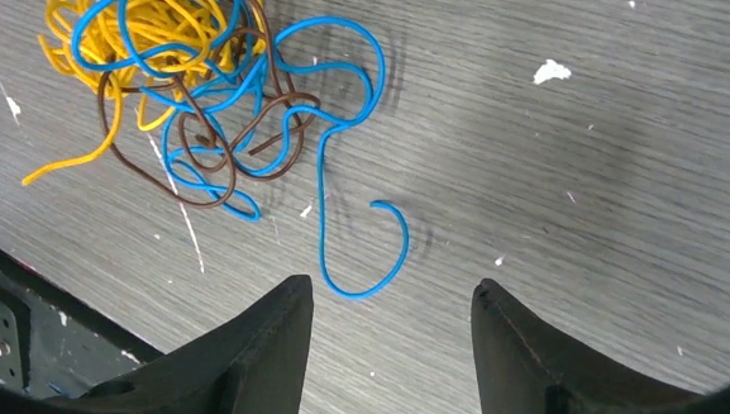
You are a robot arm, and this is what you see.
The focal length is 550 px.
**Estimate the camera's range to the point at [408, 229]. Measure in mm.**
Roughly 196 mm.

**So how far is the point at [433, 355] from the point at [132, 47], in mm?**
That's roughly 148 mm.

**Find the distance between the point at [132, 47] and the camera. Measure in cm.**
Estimated at 18.0 cm.

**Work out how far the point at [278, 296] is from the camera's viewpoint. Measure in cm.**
Close to 12.5 cm.

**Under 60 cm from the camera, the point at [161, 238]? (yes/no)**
Yes.

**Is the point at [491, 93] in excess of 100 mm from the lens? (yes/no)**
Yes.

